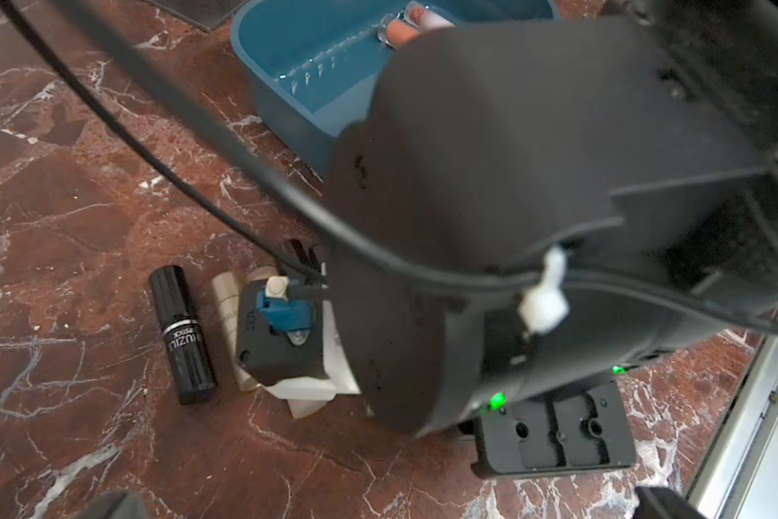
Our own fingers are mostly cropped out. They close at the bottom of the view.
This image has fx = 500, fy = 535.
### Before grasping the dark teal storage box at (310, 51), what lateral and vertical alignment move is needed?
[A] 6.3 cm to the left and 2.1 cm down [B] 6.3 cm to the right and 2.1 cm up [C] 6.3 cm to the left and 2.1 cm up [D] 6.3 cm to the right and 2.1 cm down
C

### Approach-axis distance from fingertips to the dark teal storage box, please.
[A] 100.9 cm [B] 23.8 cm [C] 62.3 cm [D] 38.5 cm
D

